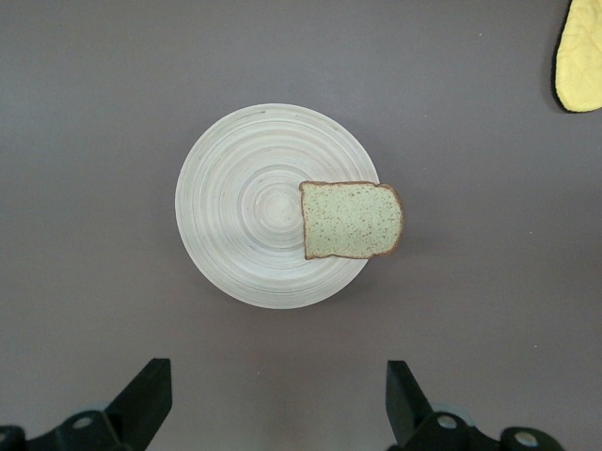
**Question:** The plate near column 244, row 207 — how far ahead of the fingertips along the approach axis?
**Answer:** It's 39.4 cm.

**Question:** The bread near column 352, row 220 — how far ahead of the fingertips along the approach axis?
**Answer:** It's 35.2 cm.

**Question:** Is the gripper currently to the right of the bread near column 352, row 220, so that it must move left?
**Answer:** No

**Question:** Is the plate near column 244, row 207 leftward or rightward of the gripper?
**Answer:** It's left for the plate near column 244, row 207.

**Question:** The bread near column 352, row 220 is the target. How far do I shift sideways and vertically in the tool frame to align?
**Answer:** Go 7.7 cm to the right and 4.5 cm up.

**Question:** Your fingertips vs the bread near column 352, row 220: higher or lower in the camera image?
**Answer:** The fingertips are lower in the camera image.

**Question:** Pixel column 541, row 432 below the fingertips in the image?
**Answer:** Yes.

